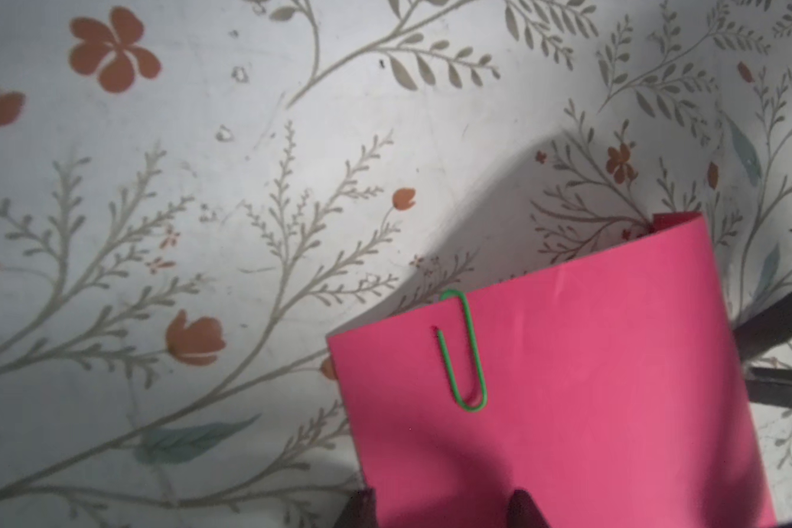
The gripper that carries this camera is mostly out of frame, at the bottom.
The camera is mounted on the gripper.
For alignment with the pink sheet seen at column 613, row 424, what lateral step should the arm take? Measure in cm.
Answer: 4.7 right
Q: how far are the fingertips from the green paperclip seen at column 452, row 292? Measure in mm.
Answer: 51
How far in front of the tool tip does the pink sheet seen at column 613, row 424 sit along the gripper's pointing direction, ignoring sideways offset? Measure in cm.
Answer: 1.6
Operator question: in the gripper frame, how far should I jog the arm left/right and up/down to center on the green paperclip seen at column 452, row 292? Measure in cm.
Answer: 0.4 right, 3.6 up
